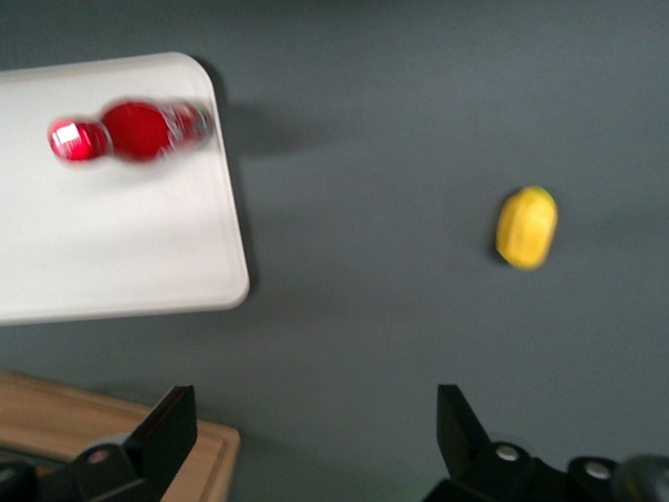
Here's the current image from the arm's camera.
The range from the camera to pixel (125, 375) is 524 mm.
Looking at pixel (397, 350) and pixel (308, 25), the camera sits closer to pixel (308, 25).
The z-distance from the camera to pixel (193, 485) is 456 mm.
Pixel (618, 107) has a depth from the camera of 396 mm.
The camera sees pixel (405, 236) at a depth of 447 mm.
